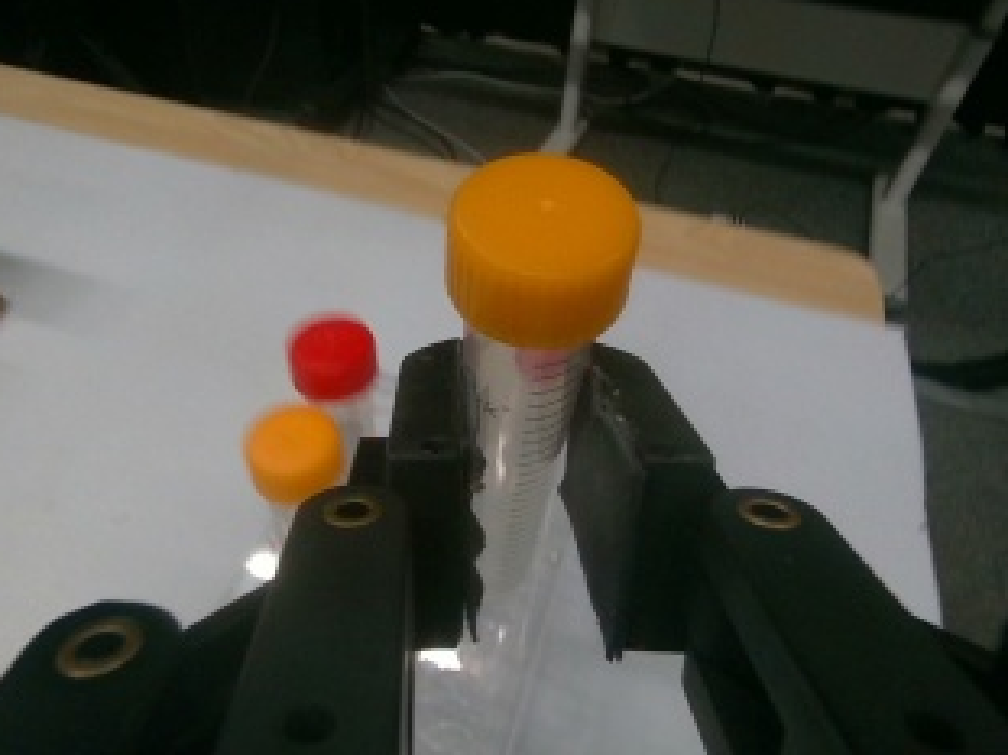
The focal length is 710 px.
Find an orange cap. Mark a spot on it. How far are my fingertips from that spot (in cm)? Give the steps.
Where the fingertips would meet: pixel (505, 406), depth ≈ 11.2 cm
Orange cap: pixel (542, 228), depth ≈ 6.1 cm
Forward = object depth - fingertip depth = 6.1 - 11.2 = -5.1 cm
Right of the fingertips ≈ -0.1 cm
Down from the fingertips ≈ -1.8 cm
Total distance = √(forward² + right² + down²) = √((-5.1)² + (-0.1)² + (-1.8)²) = 5.4 cm
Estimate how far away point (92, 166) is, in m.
0.456
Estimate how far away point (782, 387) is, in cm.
33.1
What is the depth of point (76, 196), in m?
0.432
